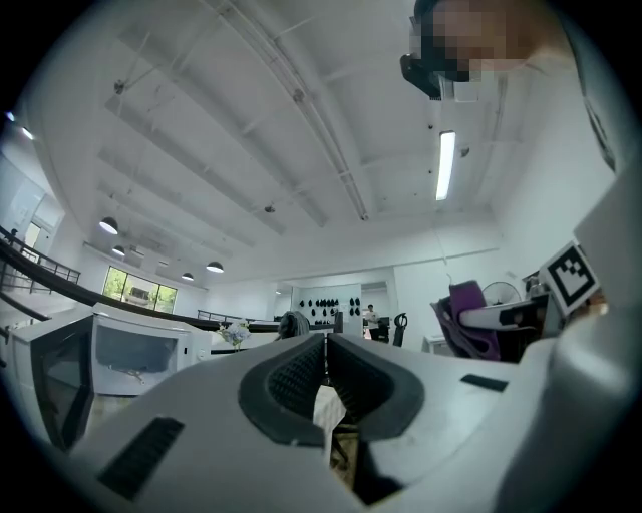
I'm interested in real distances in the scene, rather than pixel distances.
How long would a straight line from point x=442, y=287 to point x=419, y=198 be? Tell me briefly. Approximately 1.90 m.
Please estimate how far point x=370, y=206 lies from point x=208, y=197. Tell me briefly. About 3.85 m.
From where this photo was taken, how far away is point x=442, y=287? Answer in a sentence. It's roughly 2.42 m from the lens.
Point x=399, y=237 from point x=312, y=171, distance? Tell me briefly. ~2.26 m
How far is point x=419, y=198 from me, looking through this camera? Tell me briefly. Roughly 2.83 m.
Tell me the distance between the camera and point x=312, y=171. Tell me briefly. Somewhere near 2.62 m.
